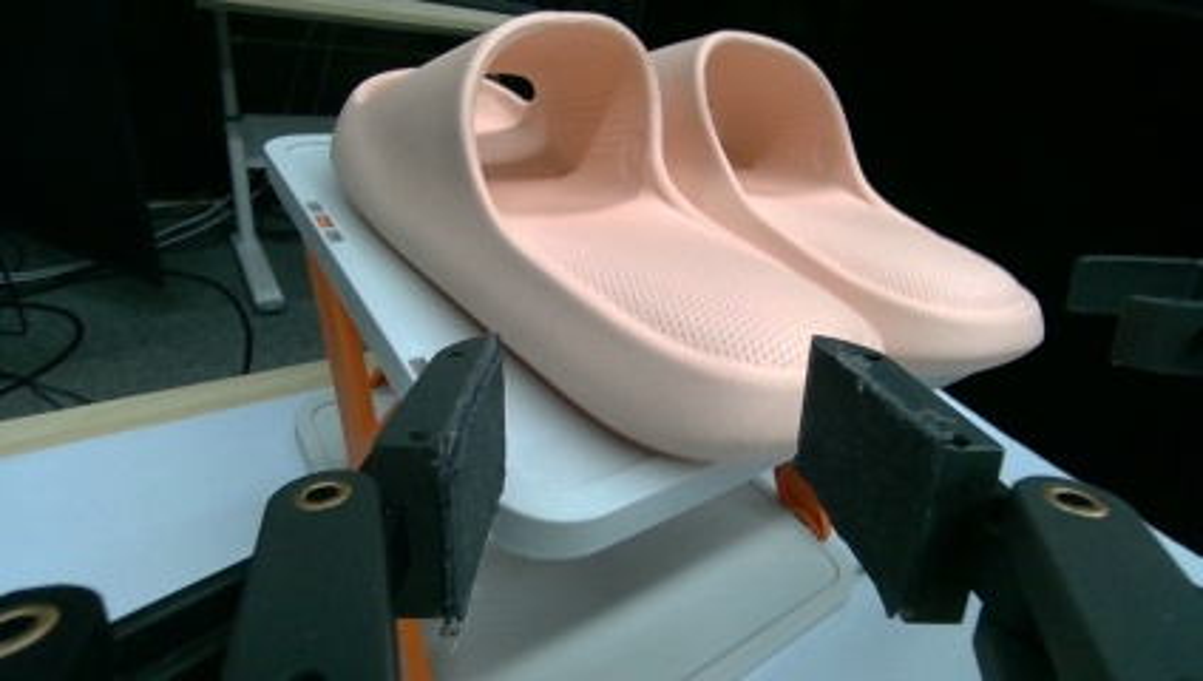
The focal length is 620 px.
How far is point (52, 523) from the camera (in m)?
0.291
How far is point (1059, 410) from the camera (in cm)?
103.8
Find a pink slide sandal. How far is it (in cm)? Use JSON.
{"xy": [758, 140], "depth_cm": 30.6}
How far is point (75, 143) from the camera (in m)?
1.269
